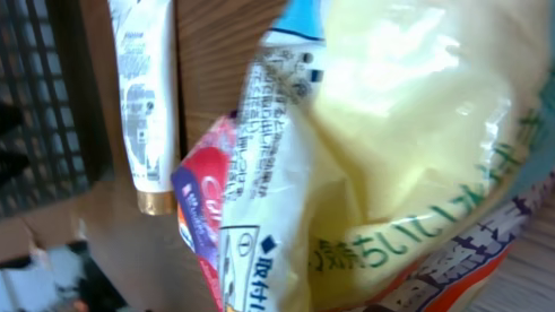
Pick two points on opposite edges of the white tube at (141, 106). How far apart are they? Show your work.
Real size ≈ 5.3 cm
Edge pixels: (121, 108), (177, 105)
Size in pixels = sqrt((177 - 121)^2 + (108 - 105)^2) = 56 px
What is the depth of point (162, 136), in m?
0.347
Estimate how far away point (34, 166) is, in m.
0.507
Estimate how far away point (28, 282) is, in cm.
288.1
